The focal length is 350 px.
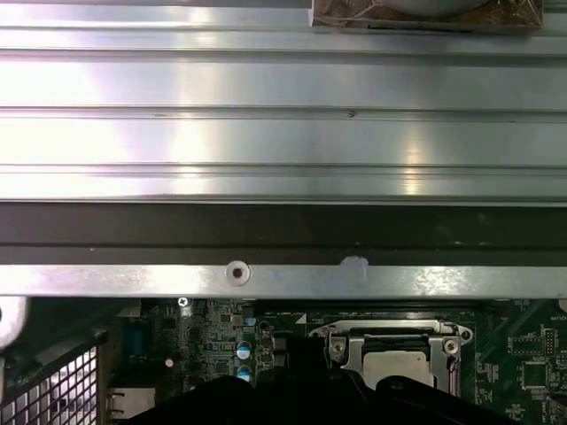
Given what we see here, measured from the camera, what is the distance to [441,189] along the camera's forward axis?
0.831 feet

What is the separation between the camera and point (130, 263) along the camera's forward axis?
0.224 feet

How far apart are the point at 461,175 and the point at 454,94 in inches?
2.30

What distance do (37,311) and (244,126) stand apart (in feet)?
0.627

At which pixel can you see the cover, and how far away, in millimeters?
(350, 350), 211 millimeters

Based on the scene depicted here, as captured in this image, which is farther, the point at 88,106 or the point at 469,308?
the point at 88,106

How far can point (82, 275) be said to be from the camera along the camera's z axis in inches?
2.69

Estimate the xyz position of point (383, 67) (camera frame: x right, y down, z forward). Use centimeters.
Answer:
(7.2, -10.6, 24.8)

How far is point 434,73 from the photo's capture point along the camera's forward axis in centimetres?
24.9

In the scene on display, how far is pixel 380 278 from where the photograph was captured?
70 millimetres

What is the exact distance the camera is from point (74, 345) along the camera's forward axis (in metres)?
0.132

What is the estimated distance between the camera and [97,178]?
0.803 feet

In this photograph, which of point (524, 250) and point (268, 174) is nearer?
point (524, 250)

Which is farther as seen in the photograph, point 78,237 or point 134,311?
point 134,311

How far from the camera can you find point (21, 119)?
9.49 inches

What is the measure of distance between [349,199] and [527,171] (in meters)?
0.133

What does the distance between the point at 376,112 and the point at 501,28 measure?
102 mm

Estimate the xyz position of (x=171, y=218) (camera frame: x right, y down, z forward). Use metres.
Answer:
(-0.021, 0.000, 0.068)
